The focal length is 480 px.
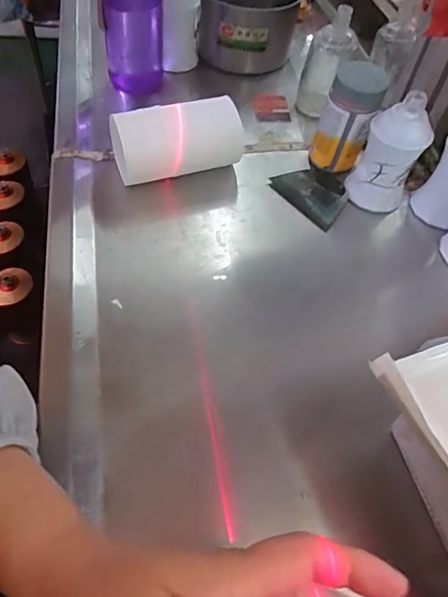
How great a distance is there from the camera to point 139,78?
59.0 centimetres

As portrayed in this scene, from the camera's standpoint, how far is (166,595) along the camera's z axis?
20.0cm

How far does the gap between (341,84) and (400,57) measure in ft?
0.43

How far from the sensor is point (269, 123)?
0.58 metres

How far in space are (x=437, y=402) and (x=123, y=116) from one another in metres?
0.37

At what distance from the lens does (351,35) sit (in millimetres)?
525

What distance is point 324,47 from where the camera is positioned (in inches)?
21.29

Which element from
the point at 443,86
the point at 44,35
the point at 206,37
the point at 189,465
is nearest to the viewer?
the point at 189,465

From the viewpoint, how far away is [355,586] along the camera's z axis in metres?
0.23

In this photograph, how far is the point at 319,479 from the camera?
1.314 feet

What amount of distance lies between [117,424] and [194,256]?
175 millimetres

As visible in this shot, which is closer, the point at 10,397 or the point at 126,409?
the point at 10,397

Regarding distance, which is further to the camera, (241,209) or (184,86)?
(184,86)

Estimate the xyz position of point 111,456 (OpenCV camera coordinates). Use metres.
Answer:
(-0.081, 0.111, 0.351)

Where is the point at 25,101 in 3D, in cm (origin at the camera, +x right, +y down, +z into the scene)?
(-66.8, -66.6, 151.7)

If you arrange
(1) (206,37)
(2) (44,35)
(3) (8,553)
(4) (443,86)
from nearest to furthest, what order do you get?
(3) (8,553) → (4) (443,86) → (1) (206,37) → (2) (44,35)

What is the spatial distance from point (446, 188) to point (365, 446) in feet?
0.86

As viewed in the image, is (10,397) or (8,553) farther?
(10,397)

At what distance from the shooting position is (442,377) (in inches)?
13.21

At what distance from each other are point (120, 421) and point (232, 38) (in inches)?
19.05

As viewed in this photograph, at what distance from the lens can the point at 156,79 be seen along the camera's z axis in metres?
0.61

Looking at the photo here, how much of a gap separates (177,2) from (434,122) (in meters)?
0.33

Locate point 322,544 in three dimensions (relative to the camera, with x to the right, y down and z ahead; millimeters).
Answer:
(42, 106, 228)
